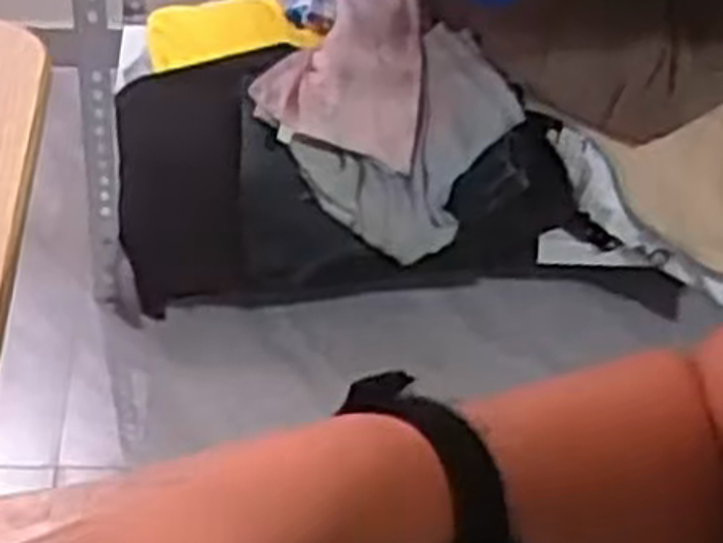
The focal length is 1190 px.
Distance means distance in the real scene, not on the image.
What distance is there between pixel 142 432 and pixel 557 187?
1.787 ft

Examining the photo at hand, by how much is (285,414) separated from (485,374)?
25.4 cm

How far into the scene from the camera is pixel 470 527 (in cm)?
34.8

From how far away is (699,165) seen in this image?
1315mm

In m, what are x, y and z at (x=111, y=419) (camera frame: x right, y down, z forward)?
(-0.285, 0.169, 1.351)

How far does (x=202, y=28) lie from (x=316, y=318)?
37.1cm

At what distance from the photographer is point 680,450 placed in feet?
1.301

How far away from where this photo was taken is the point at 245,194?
4.327ft

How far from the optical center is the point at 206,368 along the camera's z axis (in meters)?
1.389

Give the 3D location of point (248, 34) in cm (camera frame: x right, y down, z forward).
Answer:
(-13.4, -28.1, 139.5)

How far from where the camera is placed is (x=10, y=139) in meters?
0.563

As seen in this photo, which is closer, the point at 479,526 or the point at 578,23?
the point at 479,526

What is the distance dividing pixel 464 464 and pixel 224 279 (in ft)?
3.347

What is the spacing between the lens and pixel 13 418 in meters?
1.318

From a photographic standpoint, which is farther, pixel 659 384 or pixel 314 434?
pixel 659 384

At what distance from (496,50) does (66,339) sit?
604mm

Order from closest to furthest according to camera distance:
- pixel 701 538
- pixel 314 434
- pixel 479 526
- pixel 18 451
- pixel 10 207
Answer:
1. pixel 314 434
2. pixel 479 526
3. pixel 701 538
4. pixel 10 207
5. pixel 18 451

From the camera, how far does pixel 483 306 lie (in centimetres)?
147.9

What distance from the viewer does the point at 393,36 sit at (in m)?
1.389

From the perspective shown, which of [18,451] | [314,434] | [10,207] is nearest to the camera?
[314,434]

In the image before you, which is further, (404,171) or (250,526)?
(404,171)

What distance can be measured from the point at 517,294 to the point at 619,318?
0.131m

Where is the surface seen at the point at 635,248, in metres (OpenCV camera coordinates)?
(0.314, -0.027, 1.388)
